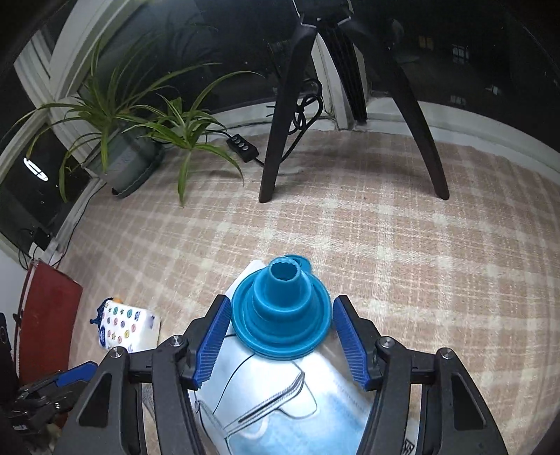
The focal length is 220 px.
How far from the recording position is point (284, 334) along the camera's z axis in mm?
107

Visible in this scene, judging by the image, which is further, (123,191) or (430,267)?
(123,191)

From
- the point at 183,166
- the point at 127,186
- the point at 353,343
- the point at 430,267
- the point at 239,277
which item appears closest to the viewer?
the point at 353,343

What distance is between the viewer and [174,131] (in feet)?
0.680

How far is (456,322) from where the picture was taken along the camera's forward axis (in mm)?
99

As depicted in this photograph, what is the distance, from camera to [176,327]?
0.527 feet

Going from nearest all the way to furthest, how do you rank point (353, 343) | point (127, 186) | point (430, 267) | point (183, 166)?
1. point (353, 343)
2. point (430, 267)
3. point (183, 166)
4. point (127, 186)

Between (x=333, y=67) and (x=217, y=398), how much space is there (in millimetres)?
305

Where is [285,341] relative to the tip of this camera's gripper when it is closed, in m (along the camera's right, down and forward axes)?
(0.001, 0.016, -0.023)

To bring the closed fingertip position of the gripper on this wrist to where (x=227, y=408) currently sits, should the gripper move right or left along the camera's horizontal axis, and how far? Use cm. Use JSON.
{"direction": "left", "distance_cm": 3.2}

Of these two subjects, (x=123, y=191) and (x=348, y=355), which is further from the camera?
(x=123, y=191)

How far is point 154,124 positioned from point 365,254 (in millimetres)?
231

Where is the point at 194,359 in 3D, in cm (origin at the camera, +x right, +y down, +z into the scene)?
(-3.3, 4.4, 6.9)

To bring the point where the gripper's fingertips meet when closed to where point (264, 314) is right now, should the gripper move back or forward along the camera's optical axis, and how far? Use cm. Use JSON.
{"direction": "back", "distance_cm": 2.6}

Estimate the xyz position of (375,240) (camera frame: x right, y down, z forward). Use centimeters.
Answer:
(7.0, -0.1, 14.9)

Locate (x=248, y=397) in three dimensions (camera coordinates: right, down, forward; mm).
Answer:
(-18, 87, 98)

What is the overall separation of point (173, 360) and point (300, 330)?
66mm

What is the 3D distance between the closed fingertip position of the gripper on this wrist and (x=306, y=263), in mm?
36

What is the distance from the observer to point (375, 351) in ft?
0.236

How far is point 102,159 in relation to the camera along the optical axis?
218 mm

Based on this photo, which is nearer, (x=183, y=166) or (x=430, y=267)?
(x=430, y=267)

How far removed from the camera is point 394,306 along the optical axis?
122 mm

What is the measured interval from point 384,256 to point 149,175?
397 millimetres

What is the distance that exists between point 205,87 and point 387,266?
1.138 ft

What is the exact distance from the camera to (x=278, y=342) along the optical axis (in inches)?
4.21

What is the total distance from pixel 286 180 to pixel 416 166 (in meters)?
0.133

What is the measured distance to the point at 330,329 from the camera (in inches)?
4.88
